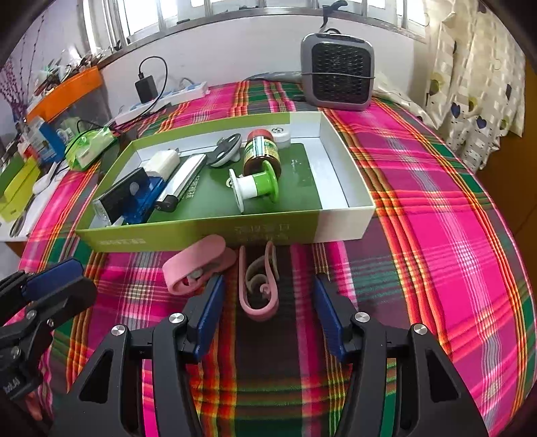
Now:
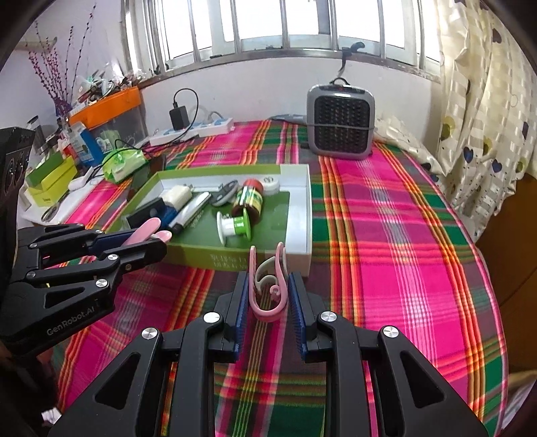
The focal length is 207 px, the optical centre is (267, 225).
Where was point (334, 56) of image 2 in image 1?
[315, 14]
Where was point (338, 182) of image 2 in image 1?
[349, 131]
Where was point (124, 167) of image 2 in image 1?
[90, 149]
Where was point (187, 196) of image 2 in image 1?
[175, 161]
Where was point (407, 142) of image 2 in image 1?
[398, 95]
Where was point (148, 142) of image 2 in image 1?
[113, 122]
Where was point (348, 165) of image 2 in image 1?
[352, 116]
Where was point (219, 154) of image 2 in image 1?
[201, 115]
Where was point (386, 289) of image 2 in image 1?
[437, 239]
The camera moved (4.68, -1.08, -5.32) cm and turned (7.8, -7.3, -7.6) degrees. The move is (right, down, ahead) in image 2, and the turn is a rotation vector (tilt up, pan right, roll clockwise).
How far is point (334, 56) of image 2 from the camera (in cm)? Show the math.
Match in image 1: (315, 14)
Lens distortion: too large to triangulate
Depth ≈ 40.0 cm
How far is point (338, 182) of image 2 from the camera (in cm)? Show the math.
Match in image 1: (349, 131)
Lens distortion: too large to triangulate
Depth ≈ 28.6 cm
